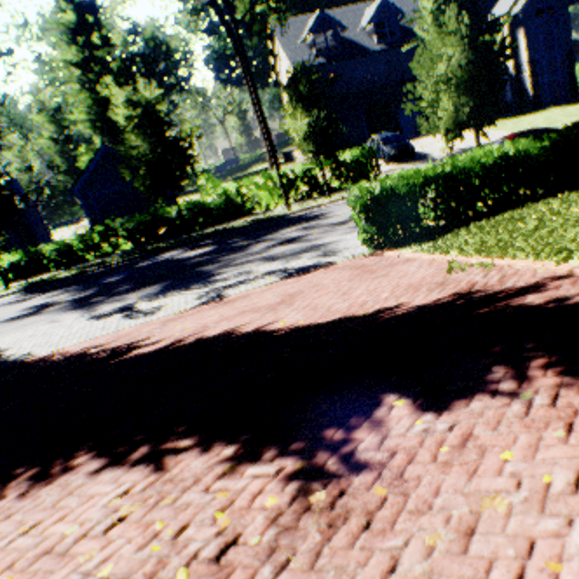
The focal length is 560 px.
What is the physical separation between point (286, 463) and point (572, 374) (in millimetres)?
2366

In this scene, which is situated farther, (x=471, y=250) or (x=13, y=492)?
(x=471, y=250)

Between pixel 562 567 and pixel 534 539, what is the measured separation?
24cm

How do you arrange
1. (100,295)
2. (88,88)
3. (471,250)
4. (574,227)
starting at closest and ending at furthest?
(574,227) < (471,250) < (100,295) < (88,88)

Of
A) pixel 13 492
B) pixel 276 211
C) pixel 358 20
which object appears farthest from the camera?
pixel 358 20

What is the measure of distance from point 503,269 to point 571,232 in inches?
75.7

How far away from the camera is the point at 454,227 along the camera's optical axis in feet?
48.5

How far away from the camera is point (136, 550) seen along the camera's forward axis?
12.7ft

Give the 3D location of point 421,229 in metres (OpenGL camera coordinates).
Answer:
(3.62, 1.62, -14.74)

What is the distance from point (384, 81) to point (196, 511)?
45414mm

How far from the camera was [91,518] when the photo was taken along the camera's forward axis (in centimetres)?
452

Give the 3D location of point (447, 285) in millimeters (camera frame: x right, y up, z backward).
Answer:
(2416, 65, -8149)

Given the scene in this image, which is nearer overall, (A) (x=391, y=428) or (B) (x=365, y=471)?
(B) (x=365, y=471)

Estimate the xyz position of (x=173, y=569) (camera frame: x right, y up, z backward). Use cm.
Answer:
(-68, -172, -352)

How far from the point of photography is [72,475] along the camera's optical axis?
557 cm

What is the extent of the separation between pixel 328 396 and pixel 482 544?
8.70 ft

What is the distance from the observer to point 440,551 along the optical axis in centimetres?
282

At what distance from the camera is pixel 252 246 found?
21341 millimetres

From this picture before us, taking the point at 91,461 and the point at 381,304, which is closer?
the point at 91,461

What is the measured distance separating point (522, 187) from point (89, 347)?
38.8 feet

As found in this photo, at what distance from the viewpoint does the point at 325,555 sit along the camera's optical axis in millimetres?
3134

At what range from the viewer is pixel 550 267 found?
7.03 meters

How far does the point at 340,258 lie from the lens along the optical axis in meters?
15.5
